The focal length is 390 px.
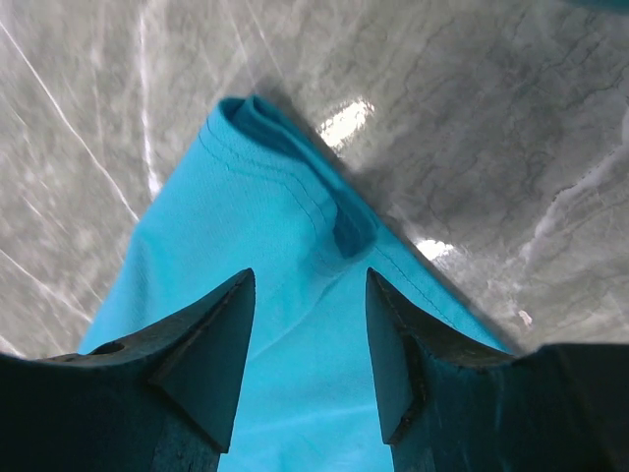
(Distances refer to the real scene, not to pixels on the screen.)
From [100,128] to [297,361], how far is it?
0.538 feet

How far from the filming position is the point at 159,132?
186 millimetres

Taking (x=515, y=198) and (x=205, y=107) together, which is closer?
(x=515, y=198)

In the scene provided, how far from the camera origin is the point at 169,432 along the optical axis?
7.1cm

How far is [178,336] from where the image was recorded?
8.4 centimetres

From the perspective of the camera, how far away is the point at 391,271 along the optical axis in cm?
17.5

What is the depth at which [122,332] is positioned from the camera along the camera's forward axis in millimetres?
244

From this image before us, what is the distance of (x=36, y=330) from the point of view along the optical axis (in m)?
0.311

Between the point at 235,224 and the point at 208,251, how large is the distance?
0.081 feet

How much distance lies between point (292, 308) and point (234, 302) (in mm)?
86

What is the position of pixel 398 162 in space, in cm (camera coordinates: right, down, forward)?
(3.0, -2.8, 15.3)

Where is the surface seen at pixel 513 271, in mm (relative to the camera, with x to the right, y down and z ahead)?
(78, 15, 157)

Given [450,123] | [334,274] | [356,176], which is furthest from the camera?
[334,274]

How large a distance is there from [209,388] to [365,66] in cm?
11.9

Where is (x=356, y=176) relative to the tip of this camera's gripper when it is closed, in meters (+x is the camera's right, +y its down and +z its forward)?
(0.020, -0.042, 0.013)

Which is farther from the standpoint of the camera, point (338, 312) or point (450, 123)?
point (338, 312)

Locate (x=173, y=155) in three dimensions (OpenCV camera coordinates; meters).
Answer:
(-0.073, -0.038, 0.189)

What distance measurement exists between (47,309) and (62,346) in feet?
0.122

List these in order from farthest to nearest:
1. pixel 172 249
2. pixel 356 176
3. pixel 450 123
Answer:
pixel 172 249
pixel 356 176
pixel 450 123

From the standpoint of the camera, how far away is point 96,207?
22.3 cm

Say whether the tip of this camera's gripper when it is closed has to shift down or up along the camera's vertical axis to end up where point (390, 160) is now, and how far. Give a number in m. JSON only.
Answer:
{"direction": "up", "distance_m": 0.048}

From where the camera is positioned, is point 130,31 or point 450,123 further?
point 130,31

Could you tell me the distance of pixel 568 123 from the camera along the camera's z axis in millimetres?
128

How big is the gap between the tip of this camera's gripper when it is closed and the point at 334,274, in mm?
36

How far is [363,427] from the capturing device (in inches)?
8.96

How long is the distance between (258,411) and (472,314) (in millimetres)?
159

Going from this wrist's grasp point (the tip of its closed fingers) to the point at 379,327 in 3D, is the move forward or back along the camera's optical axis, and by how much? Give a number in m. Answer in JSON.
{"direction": "back", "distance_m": 0.038}
